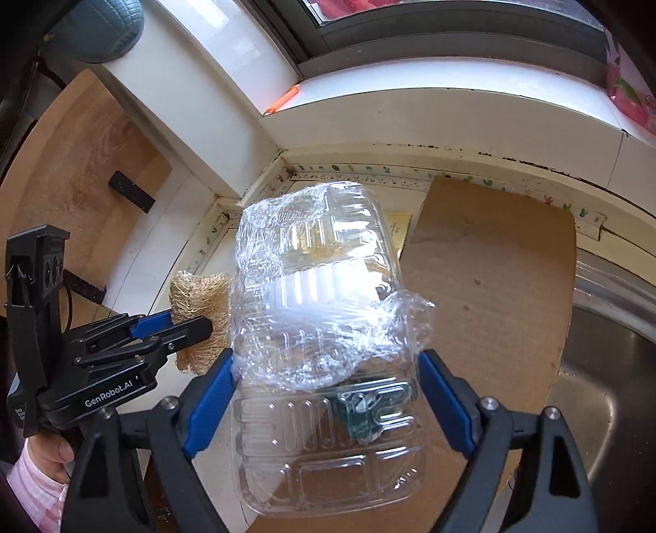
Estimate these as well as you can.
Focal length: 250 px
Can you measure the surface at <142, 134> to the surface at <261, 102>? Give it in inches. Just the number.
7.0

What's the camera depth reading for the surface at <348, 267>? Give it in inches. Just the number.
4.5

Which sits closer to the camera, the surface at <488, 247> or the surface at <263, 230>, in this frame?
surface at <263, 230>

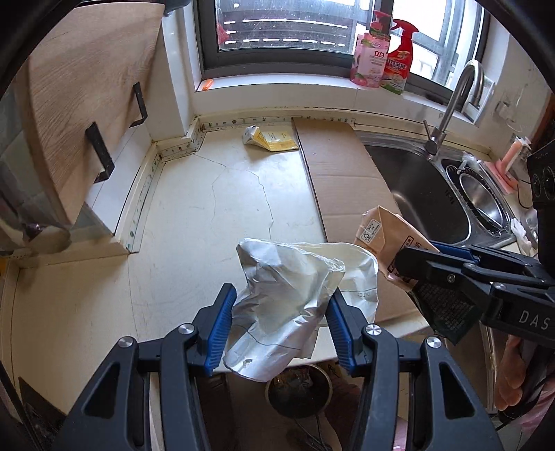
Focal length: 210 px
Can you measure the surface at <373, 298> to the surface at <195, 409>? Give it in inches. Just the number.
4.5

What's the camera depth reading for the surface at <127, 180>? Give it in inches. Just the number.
12.5

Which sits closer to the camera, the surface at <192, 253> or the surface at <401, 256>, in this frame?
surface at <401, 256>

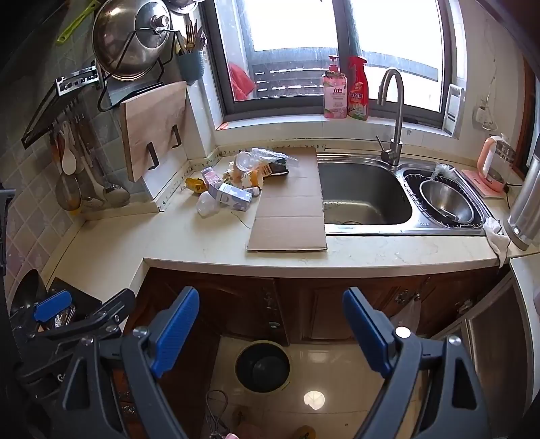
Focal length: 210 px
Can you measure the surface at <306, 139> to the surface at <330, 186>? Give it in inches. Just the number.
8.2

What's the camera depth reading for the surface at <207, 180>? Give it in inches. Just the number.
22.8

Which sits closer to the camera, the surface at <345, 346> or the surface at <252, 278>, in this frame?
surface at <252, 278>

